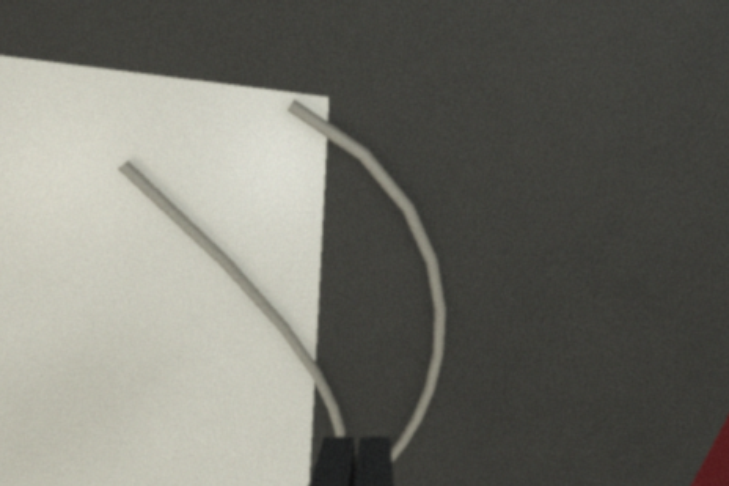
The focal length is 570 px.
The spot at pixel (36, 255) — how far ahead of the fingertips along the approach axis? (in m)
0.138 meters.
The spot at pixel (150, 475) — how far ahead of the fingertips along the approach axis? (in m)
0.143 meters.
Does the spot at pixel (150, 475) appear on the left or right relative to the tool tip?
Left.
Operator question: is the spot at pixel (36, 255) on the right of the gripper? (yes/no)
No.
